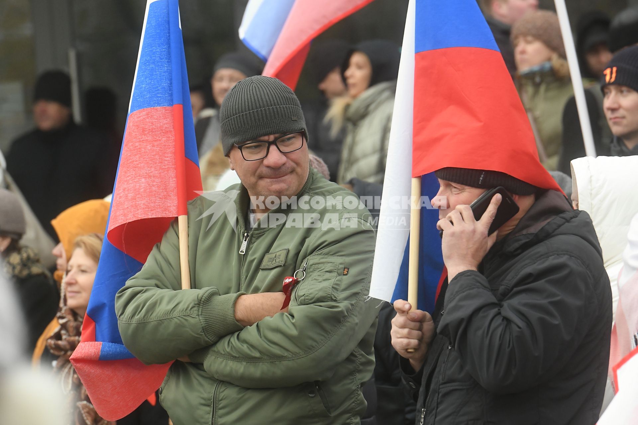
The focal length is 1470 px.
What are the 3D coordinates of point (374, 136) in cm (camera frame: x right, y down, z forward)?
(37, -50, 962)

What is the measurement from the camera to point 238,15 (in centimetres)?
1394

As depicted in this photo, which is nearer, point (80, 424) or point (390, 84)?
point (80, 424)

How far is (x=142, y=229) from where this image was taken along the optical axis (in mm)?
5961

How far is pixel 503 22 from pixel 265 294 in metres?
5.59

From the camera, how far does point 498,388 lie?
3955 millimetres

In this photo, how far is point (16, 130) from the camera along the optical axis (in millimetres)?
15297

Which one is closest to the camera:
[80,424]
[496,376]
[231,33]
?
[496,376]

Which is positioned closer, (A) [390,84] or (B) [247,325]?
(B) [247,325]

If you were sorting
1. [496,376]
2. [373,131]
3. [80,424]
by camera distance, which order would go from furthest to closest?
[373,131], [80,424], [496,376]

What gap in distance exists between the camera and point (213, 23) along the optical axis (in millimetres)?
14203

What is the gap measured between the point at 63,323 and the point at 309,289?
3174mm

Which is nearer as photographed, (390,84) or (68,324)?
(68,324)

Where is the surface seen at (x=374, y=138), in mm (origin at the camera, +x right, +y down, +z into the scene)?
(363, -486, 9617)

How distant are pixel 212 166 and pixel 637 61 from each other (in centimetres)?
349

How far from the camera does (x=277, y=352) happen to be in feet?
15.1

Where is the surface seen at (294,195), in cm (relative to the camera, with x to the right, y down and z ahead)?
(-9, -6, 523)

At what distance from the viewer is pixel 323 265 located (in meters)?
4.84

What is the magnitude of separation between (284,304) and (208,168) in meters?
5.20

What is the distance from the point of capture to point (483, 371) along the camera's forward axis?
12.9 feet

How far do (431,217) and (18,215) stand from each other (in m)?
4.35

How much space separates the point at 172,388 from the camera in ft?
16.7

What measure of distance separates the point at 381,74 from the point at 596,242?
20.5 ft
